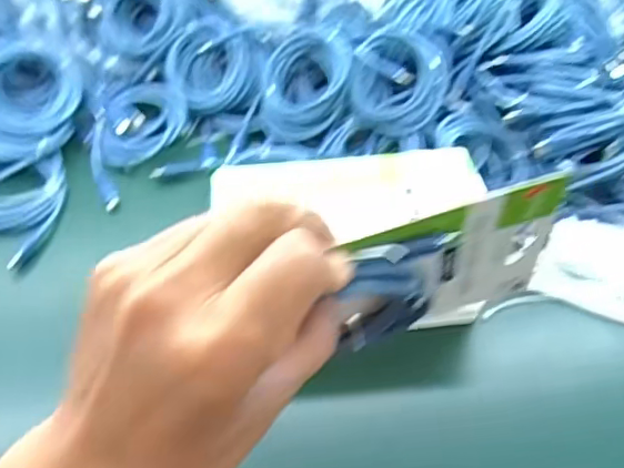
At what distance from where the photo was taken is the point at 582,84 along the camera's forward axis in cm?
51.9

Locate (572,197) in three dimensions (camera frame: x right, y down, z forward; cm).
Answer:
(21.0, -2.9, 50.8)

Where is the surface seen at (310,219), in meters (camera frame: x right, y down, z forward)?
(-0.001, -0.005, 0.229)

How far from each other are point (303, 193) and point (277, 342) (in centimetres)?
24.0

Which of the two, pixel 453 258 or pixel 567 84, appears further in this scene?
pixel 567 84

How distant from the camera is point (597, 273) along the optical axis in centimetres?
45.9

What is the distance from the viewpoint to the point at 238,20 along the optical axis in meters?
0.591

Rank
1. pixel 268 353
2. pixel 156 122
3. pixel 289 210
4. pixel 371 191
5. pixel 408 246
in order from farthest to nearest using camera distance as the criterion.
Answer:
pixel 156 122 > pixel 371 191 > pixel 408 246 > pixel 289 210 > pixel 268 353

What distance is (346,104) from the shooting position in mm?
536

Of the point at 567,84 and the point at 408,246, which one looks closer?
the point at 408,246

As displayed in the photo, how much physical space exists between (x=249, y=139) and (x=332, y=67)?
9.7 centimetres

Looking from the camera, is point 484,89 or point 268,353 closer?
point 268,353

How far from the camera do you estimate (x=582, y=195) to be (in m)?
0.505

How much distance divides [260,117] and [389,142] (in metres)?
0.121

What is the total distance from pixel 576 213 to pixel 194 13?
399 mm

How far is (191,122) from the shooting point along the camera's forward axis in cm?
58.1

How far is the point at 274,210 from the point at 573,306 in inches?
12.24

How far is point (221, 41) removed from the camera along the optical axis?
1.850 feet

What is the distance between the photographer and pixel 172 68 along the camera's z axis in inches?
23.24

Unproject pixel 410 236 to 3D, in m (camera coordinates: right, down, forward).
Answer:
(0.039, 0.001, 0.252)

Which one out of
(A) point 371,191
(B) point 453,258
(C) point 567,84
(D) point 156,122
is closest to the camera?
(B) point 453,258

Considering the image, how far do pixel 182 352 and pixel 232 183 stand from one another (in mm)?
257

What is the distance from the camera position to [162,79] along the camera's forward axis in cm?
60.2
